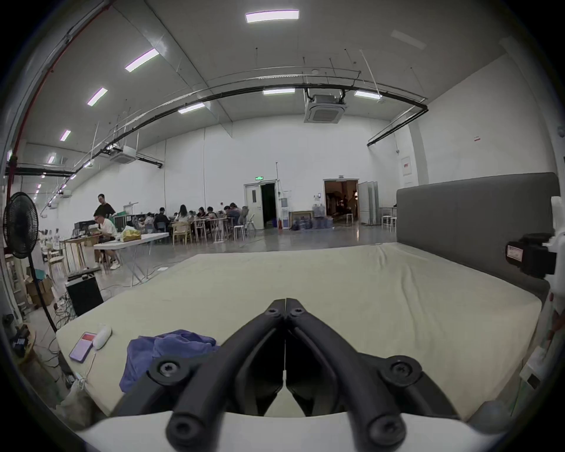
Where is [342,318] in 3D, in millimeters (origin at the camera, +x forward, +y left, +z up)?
(487, -200, -308)

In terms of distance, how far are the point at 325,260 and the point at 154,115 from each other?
25.849 feet

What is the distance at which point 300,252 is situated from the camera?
137.0 centimetres

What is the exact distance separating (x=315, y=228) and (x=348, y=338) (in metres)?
6.304

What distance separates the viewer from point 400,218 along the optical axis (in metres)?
1.293

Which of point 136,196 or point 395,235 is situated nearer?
point 395,235

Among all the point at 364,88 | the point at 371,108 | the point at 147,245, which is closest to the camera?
the point at 364,88

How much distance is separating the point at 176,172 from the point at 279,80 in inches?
250.48

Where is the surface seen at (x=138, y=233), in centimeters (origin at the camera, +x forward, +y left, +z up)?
(91.8, 104.7, -5.3)

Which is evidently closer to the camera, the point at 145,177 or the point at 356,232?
the point at 356,232

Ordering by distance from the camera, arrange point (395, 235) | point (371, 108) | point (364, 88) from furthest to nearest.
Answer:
point (371, 108) > point (395, 235) > point (364, 88)

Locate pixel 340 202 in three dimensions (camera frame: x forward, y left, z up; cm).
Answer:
(777.6, -280.3, 114.7)

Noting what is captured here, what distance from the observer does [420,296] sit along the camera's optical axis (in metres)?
0.486

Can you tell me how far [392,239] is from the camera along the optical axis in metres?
3.621

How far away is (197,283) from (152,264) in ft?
9.372

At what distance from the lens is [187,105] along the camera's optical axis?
119.79 inches

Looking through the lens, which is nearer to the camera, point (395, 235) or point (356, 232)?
point (395, 235)

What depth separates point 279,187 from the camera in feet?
23.328

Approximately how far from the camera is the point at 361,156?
688.3 centimetres

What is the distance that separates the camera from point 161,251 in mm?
3852

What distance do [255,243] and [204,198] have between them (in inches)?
167.91

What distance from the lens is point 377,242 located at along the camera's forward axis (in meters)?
3.577

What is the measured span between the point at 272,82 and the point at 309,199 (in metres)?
4.890
